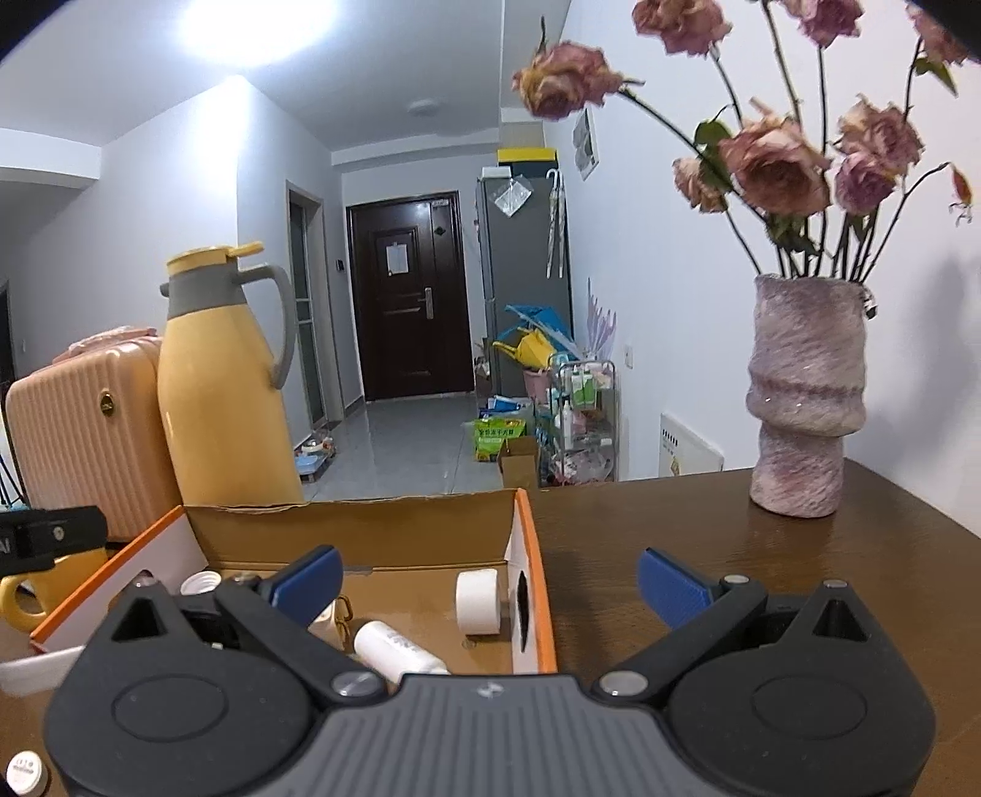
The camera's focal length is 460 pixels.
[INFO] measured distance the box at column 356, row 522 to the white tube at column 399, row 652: 14.8 centimetres.
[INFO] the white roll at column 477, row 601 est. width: 2.9 centimetres.
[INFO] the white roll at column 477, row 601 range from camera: 27.8 centimetres.
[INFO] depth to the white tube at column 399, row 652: 24.6 centimetres.
